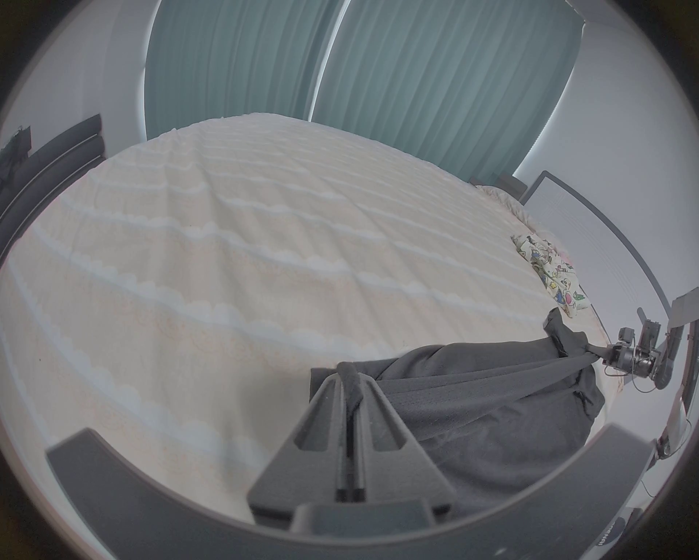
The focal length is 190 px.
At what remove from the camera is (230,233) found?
0.17m

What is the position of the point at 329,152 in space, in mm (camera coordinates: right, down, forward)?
(-53, -350, 461)

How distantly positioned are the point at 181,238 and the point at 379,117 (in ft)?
4.93

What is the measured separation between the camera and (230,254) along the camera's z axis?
0.15 m

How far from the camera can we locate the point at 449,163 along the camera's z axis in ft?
4.32

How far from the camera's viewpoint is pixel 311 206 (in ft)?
0.80

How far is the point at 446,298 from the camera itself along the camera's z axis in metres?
0.21

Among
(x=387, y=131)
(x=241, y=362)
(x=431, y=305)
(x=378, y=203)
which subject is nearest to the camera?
(x=241, y=362)

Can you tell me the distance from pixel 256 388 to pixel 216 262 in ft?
0.36

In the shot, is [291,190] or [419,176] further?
[419,176]

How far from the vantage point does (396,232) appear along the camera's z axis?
269 millimetres

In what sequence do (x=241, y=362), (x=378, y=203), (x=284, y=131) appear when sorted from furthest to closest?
(x=284, y=131)
(x=378, y=203)
(x=241, y=362)

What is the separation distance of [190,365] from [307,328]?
0.275 feet

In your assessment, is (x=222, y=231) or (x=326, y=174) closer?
(x=222, y=231)

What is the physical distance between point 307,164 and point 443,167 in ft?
4.96

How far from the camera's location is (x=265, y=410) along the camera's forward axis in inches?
3.62

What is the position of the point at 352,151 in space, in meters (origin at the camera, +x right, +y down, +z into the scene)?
(0.014, -0.426, 0.554)

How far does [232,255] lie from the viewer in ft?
0.50

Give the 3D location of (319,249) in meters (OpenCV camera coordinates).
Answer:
(-0.031, -0.031, 0.193)

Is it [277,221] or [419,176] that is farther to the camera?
[419,176]

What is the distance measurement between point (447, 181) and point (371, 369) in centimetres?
95.2

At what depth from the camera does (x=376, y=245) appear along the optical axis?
23.0 centimetres
